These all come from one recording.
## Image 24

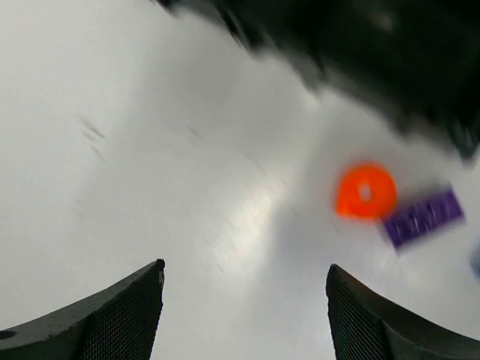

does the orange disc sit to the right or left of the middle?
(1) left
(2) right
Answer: 2
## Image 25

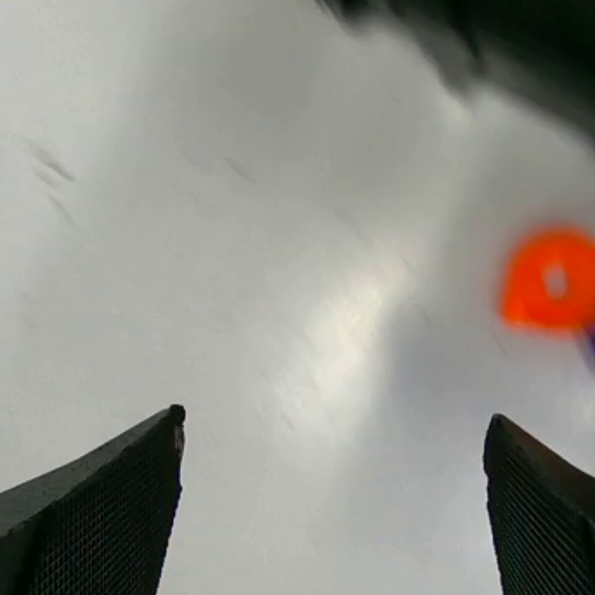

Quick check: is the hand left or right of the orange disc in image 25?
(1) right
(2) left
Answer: 2
